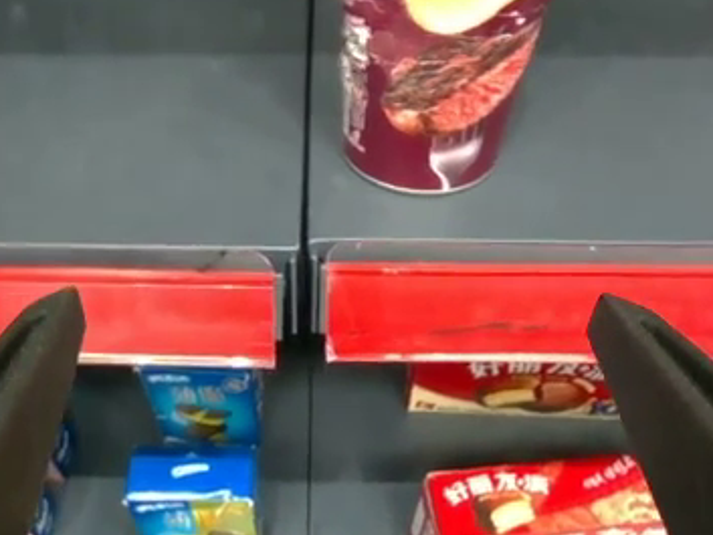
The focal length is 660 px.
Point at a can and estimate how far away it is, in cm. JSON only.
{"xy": [443, 27], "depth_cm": 20.7}
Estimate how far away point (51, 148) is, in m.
0.294
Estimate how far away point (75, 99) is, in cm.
31.4
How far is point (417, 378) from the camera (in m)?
0.603
